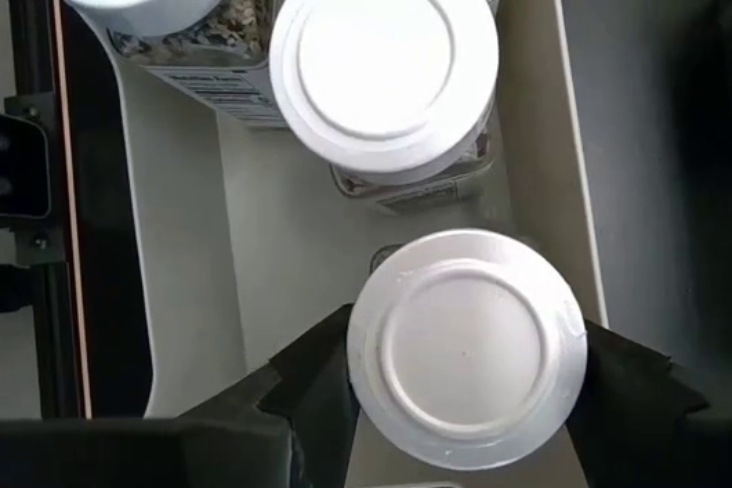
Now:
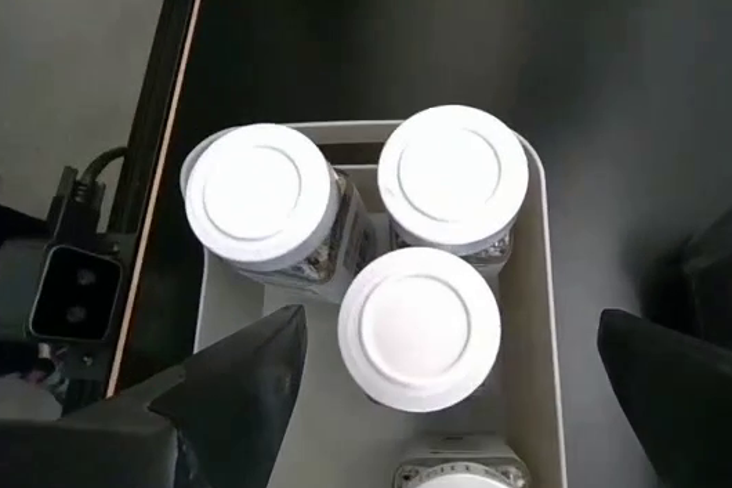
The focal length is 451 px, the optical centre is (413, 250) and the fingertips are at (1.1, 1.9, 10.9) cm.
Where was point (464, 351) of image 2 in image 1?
[452, 66]
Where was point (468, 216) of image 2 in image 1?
out of view
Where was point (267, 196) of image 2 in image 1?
out of view
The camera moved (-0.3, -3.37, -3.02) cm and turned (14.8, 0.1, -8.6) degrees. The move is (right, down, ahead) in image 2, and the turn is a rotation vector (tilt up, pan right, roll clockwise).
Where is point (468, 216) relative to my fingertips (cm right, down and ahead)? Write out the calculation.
Match in image 1: out of view, so can't triangulate
Estimated depth ≈ 13.3 cm
Right of the camera = (x - centre x) × depth / focal length = (468 - 413) × 13.3 / 451 = 1.6 cm
Down from the camera = (y - centre y) × depth / focal length = (216 - 250) × 13.3 / 451 = -1.0 cm
Offset = (right, down, depth) - fingertips = (1.6, -1.0, 13.3) - (1.1, 1.9, 10.9) = (0.5, -2.9, 2.4) cm
Between the fingers? no
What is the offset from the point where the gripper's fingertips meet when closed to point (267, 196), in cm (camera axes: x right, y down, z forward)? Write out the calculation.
Match in image 1: out of view, so can't triangulate
Estimated depth ≈ 13.6 cm
Right of the camera = (x - centre x) × depth / focal length = (267 - 413) × 13.6 / 451 = -4.4 cm
Down from the camera = (y - centre y) × depth / focal length = (196 - 250) × 13.6 / 451 = -1.6 cm
Offset = (right, down, depth) - fingertips = (-4.4, -1.6, 13.6) - (1.1, 1.9, 10.9) = (-5.5, -3.5, 2.7) cm
Between the fingers? no
